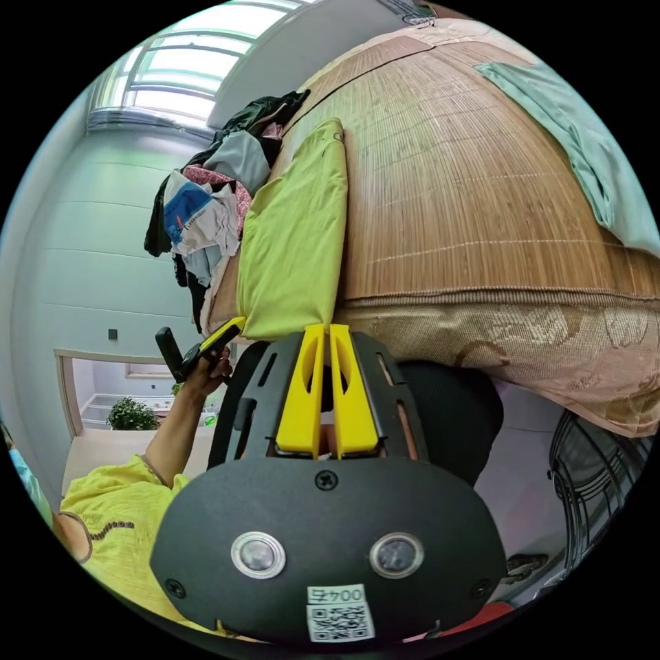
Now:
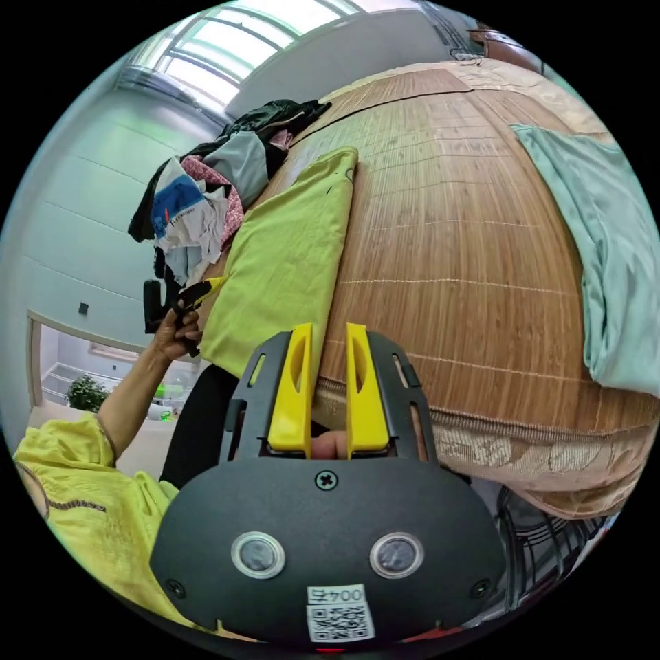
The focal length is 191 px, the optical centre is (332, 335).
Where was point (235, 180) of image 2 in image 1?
[238, 176]
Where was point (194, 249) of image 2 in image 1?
[213, 248]
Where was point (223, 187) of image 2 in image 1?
[228, 184]
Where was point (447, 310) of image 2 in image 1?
[460, 205]
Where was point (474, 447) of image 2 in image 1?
[528, 324]
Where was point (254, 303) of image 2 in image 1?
[280, 263]
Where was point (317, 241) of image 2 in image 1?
[330, 191]
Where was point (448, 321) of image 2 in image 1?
[464, 213]
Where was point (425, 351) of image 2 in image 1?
[451, 242]
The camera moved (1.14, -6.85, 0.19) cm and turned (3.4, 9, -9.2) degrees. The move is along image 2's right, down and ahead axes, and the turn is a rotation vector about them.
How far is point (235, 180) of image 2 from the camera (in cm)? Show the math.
Match in image 1: (238, 176)
Lens distortion: too large to triangulate
Depth by eye ≈ 48.7 cm
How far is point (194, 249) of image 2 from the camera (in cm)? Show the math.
Match in image 1: (213, 248)
Lens distortion: too large to triangulate
Depth by eye ≈ 62.6 cm
